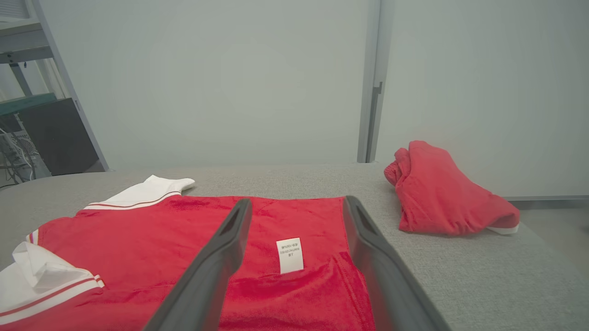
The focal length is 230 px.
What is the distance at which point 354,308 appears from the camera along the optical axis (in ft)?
0.660

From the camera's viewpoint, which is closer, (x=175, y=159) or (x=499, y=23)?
(x=499, y=23)

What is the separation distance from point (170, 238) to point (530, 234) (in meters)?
0.472

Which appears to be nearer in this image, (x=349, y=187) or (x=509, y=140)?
(x=349, y=187)

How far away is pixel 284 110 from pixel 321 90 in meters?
0.132

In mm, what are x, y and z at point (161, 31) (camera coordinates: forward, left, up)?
(646, 386, 450)

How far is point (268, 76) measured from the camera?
0.697m

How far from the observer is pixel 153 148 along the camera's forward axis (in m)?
0.830

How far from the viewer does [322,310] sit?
199 millimetres

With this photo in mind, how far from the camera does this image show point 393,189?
387 mm

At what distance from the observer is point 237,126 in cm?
77.8

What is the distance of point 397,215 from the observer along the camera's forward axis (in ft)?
1.049

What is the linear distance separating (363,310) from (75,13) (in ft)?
3.383

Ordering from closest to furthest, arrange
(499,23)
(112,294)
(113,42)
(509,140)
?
(112,294) → (499,23) → (113,42) → (509,140)

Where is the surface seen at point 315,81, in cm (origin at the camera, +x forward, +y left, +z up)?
(69.9, -6.8, 32.0)

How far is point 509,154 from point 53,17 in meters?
1.549

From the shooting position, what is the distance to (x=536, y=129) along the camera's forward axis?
28.63 inches

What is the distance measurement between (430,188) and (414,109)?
536 millimetres

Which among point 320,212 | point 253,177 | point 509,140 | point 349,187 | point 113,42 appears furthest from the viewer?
point 509,140

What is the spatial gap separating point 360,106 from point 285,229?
580mm

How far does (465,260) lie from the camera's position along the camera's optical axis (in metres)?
0.250

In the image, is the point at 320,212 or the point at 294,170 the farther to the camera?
the point at 294,170

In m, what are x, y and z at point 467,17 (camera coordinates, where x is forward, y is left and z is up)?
(0.595, -0.478, 0.461)
